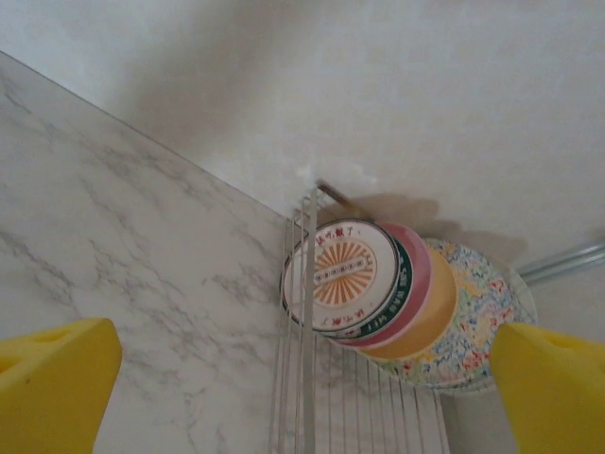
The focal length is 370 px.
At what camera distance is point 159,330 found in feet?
1.347

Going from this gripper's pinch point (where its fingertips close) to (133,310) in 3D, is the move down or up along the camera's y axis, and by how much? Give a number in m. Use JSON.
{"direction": "down", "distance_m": 0.063}

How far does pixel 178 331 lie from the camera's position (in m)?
0.426

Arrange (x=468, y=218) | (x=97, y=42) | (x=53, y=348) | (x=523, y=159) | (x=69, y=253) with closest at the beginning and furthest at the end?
(x=53, y=348) → (x=69, y=253) → (x=97, y=42) → (x=523, y=159) → (x=468, y=218)

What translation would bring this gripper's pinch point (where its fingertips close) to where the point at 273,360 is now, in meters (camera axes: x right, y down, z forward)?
(-0.038, 0.155, 0.408)

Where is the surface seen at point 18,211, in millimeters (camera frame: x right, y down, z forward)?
(-281, -14, 364)

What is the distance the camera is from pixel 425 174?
1.839 feet

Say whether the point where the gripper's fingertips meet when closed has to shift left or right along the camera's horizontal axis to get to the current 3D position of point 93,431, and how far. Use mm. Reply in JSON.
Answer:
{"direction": "left", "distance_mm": 50}

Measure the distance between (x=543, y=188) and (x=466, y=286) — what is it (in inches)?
7.62

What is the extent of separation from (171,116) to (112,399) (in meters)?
0.343

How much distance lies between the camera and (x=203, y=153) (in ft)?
1.783

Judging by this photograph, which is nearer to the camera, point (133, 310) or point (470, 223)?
point (133, 310)

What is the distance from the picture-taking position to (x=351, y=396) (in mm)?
576

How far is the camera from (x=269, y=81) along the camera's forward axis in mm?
447

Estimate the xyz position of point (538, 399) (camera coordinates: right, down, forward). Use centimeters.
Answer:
(5.0, 3.7, 7.7)

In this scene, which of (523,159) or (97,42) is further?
(523,159)

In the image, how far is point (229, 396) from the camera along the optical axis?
0.434 metres

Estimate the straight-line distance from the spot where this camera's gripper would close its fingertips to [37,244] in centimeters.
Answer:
37.5

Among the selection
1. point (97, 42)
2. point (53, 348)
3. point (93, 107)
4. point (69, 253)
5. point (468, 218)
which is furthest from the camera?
point (468, 218)

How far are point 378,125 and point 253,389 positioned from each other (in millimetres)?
376

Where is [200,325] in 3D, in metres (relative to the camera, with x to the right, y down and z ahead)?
(-0.122, 0.122, 0.450)

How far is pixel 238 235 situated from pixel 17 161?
28.1 cm

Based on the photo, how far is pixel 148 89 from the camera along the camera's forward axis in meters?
0.462

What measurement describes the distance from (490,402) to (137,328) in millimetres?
694

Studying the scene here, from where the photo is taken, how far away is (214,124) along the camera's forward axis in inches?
19.70

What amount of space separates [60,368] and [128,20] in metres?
0.430

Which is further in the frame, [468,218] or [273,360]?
[468,218]
